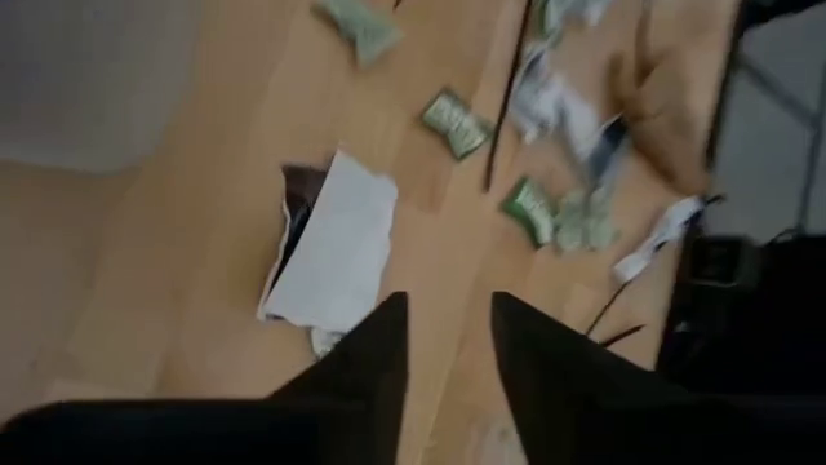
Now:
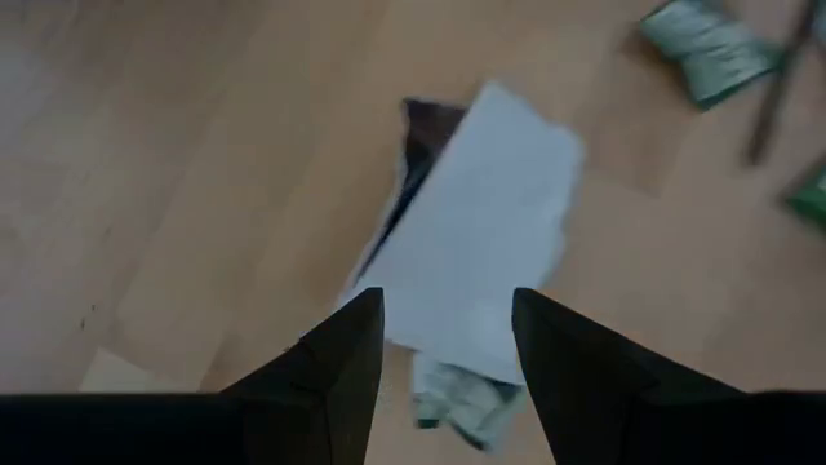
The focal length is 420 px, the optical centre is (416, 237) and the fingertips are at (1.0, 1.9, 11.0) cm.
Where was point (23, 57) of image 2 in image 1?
out of view
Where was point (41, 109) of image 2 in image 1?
out of view
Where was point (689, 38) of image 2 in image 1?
[448, 120]
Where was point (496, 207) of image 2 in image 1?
[350, 231]
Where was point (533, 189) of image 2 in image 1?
[371, 217]
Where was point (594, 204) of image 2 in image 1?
[405, 221]
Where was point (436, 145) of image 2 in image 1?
[309, 195]
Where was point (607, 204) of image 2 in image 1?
[412, 221]
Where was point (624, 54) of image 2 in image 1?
[414, 130]
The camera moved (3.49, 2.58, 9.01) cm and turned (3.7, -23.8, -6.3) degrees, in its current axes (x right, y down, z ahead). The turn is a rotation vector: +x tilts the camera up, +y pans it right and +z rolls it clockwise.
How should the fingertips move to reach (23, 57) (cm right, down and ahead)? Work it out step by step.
Same point in image 1: out of view, so can't triangulate
Depth by eye ≈ 16.5 cm
Right of the camera ≈ -15.6 cm
Down from the camera ≈ -7.1 cm
Offset = (right, down, depth) - fingertips = (-15.6, -7.1, 16.5) - (1.0, 1.9, 11.0) = (-16.6, -9.0, 5.5) cm
Between the fingers? no
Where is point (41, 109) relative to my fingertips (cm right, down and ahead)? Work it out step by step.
Same point in image 1: out of view, so can't triangulate
Depth by eye ≈ 16.4 cm
Right of the camera ≈ -14.8 cm
Down from the camera ≈ -5.1 cm
Offset = (right, down, depth) - fingertips = (-14.8, -5.1, 16.4) - (1.0, 1.9, 11.0) = (-15.8, -7.0, 5.4) cm
Between the fingers? no
